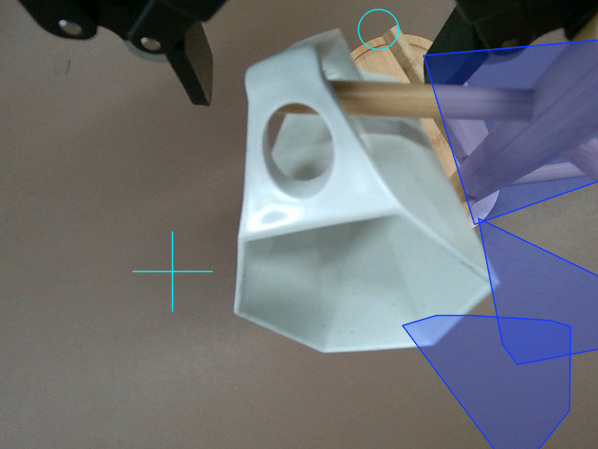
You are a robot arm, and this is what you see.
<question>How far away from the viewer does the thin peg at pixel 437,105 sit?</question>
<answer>Roughly 11cm.</answer>
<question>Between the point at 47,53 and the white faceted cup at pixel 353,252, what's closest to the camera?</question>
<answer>The white faceted cup at pixel 353,252.</answer>
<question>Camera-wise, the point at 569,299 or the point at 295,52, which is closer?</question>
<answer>The point at 295,52.</answer>
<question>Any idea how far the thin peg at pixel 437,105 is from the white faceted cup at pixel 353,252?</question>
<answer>Roughly 10cm.</answer>
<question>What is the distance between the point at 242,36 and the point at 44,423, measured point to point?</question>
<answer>Roughly 52cm.</answer>
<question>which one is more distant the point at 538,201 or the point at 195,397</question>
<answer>The point at 195,397.</answer>
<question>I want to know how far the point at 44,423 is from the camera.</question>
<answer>Roughly 43cm.</answer>
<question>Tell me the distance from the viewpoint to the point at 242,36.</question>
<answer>Roughly 42cm.</answer>
